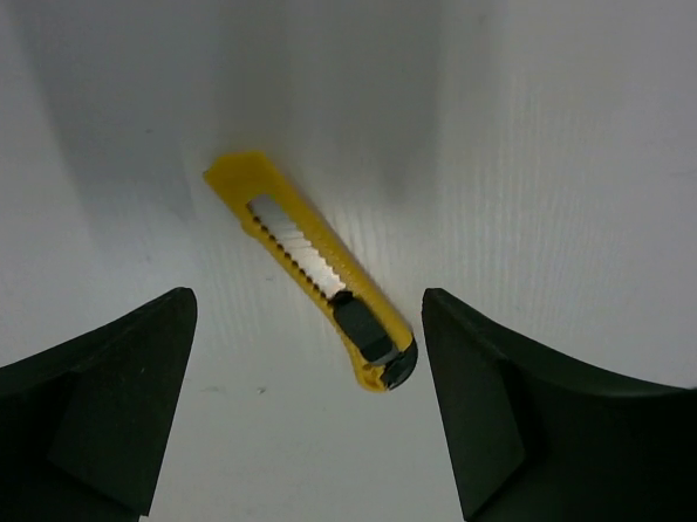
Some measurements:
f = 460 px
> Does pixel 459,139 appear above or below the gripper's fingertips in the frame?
above
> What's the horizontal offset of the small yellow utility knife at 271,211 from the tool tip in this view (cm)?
1.4 cm left
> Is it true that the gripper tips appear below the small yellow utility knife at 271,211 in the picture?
yes
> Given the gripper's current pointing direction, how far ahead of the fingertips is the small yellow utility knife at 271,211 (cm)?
3.5 cm
